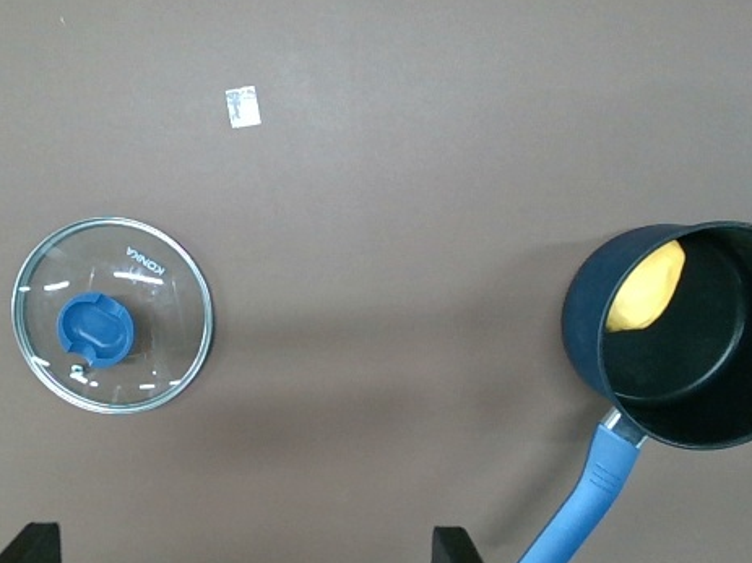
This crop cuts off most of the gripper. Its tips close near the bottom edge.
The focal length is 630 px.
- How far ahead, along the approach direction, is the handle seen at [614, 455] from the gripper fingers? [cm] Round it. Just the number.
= 30
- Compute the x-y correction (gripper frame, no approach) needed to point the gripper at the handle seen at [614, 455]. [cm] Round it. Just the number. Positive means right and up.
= (26, -8)
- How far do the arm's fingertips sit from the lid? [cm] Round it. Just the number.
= 35
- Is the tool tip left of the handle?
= Yes
